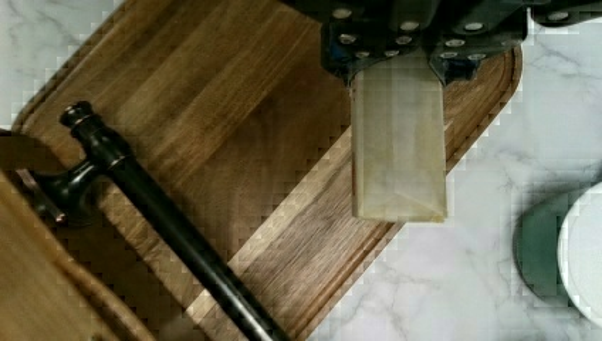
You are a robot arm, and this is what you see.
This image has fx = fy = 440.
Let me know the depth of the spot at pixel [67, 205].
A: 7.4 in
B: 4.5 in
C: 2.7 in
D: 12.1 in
D
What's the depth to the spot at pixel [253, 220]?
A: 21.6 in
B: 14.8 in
B
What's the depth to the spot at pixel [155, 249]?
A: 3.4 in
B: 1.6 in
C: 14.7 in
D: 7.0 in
C
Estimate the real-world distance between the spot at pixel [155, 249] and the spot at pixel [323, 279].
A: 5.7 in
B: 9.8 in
A
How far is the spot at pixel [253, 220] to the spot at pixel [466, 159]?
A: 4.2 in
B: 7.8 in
B
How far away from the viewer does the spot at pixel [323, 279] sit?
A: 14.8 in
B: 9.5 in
A
